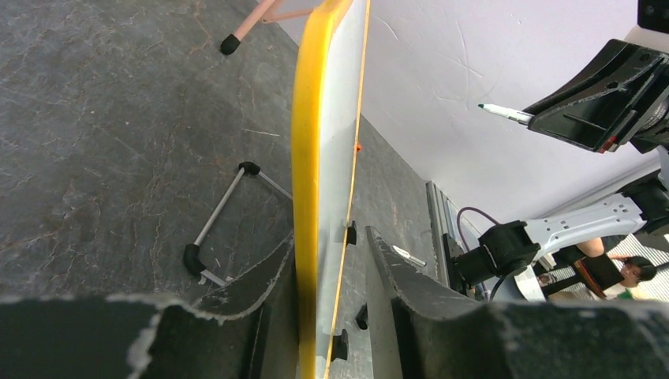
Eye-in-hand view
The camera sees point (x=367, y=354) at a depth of 0.36 m.
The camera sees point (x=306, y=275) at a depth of 0.10 m.
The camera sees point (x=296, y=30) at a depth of 0.73 m.
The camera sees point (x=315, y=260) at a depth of 0.10 m.
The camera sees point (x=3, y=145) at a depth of 0.22 m.
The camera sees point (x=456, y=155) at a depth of 0.87 m.
